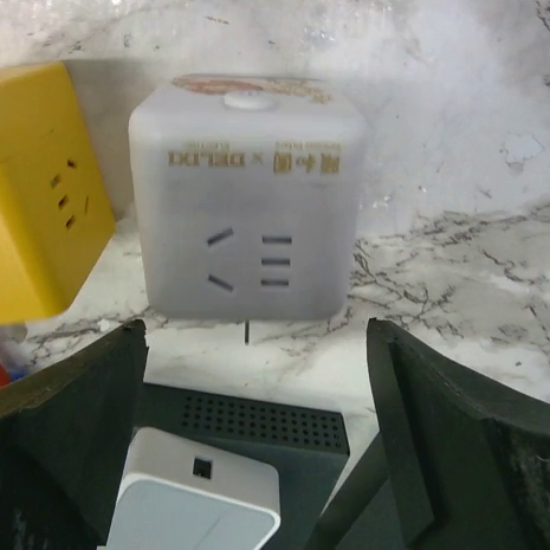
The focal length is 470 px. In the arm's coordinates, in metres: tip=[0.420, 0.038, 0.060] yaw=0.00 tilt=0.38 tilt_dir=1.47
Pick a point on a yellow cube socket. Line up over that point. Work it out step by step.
Yellow cube socket: pixel (5, 221)
Where the gripper would land: (259, 268)
Offset right in the image ≈ -0.059 m
Offset up in the image ≈ 0.047 m
Image right, in the arm's axes = (cos(yaw), sin(yaw)) = (cos(0.00), sin(0.00)) = (1.000, 0.000)
Image up, in the arm's axes = (-sin(yaw), cos(yaw)) = (0.000, 1.000)
Move = offset right × image right + offset up × image up = -0.059 × (1.000, 0.000) + 0.047 × (0.000, 1.000) = (-0.059, 0.047) m
New position = tip + move = (0.420, 0.038) + (-0.059, 0.047) = (0.361, 0.085) m
Length of the move = √((-0.059)² + 0.047²) = 0.075 m
Already lined up (within 0.02 m)? 0.075 ≥ 0.02, so no
